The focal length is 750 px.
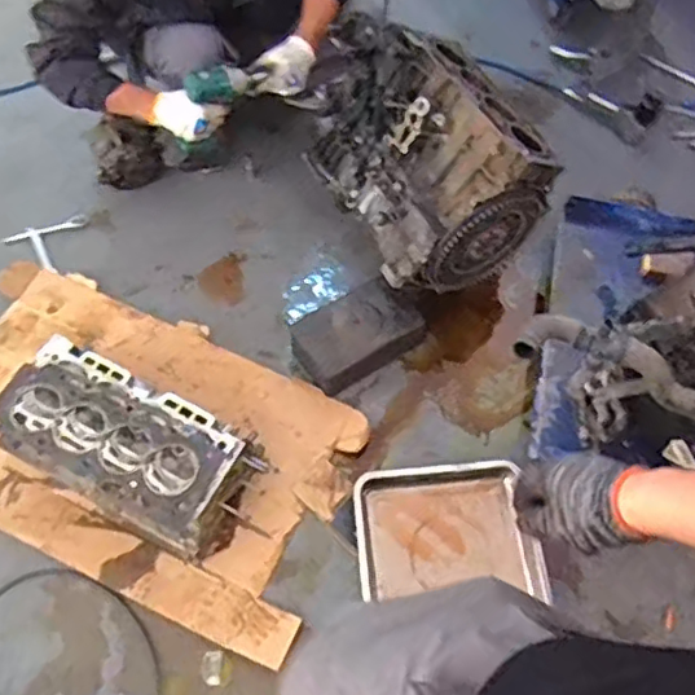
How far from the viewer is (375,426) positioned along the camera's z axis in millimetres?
1665

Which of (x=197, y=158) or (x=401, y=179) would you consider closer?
(x=401, y=179)

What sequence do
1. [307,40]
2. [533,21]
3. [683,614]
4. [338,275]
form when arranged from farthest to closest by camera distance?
[533,21] → [338,275] → [307,40] → [683,614]

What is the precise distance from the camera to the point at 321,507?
154.6 centimetres

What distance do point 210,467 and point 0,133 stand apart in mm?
1095

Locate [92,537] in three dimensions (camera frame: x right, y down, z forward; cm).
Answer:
(-49.3, 36.6, 148.4)

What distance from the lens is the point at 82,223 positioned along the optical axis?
1.858m

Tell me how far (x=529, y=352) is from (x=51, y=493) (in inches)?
38.40

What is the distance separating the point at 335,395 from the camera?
1672 millimetres

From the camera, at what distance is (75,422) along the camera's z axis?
1404mm

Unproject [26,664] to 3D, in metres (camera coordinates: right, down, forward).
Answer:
(-0.576, 0.568, 1.397)

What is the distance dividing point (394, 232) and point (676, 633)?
97.1 centimetres

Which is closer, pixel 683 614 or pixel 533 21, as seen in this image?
pixel 683 614

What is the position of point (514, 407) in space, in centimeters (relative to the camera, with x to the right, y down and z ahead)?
(37.2, 13.1, 165.9)

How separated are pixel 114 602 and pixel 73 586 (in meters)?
0.085

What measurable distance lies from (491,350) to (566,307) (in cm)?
29.3

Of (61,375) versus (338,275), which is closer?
(61,375)

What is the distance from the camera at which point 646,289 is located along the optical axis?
5.788ft

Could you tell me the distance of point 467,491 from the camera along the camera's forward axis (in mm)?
1530

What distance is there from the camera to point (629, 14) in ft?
7.400

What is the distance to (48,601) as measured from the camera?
1.442 m

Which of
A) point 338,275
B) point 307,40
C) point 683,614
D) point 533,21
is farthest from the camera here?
point 533,21

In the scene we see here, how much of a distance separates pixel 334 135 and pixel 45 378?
810mm
